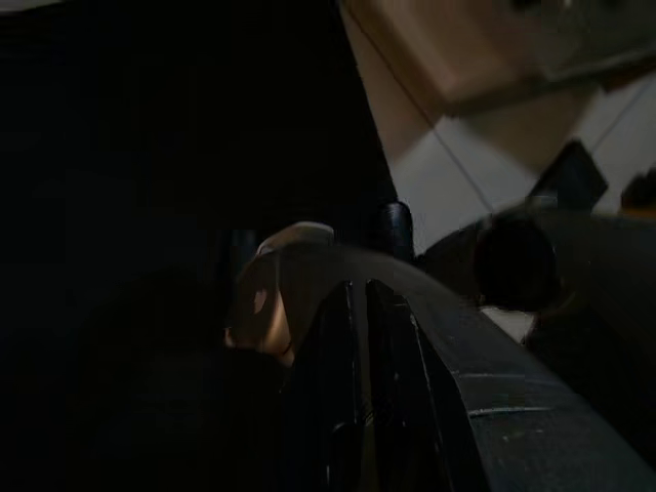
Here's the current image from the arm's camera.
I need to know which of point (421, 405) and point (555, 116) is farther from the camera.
Point (555, 116).
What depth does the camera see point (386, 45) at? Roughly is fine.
Approximately 64 cm.
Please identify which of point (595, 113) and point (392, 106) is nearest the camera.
Point (392, 106) sits closer.
